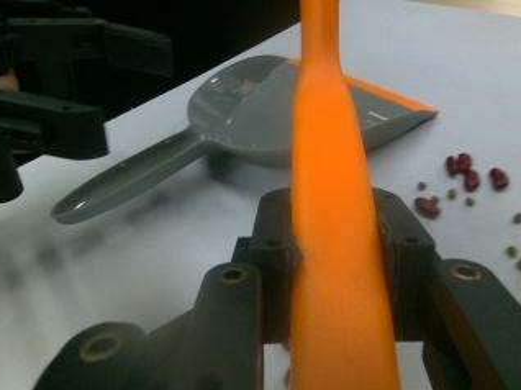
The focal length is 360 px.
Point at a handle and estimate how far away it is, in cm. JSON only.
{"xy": [156, 163], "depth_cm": 23.6}
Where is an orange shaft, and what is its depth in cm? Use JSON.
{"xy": [341, 330], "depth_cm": 6.9}
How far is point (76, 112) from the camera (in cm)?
13.2
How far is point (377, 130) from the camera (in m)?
0.233
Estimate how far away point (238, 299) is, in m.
0.062
